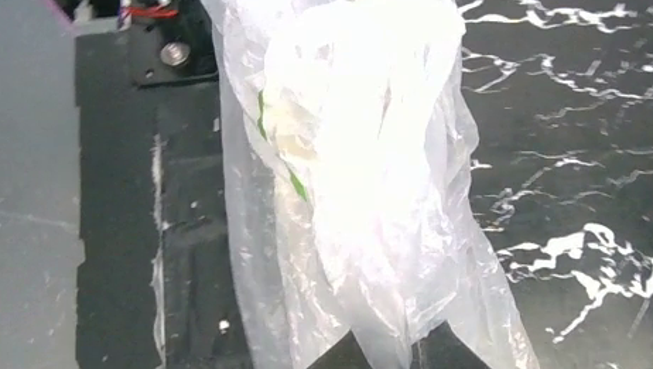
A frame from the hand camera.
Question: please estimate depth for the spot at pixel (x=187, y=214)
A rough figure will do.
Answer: around 447 mm

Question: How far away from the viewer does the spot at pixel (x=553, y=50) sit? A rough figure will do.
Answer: around 471 mm

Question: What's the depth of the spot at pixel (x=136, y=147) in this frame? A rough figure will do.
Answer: around 470 mm

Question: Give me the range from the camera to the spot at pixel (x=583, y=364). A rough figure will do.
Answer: around 375 mm

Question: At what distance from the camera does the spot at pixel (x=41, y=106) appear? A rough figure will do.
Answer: around 492 mm

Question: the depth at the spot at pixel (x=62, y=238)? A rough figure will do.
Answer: around 447 mm

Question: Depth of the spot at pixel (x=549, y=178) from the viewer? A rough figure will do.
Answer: around 429 mm

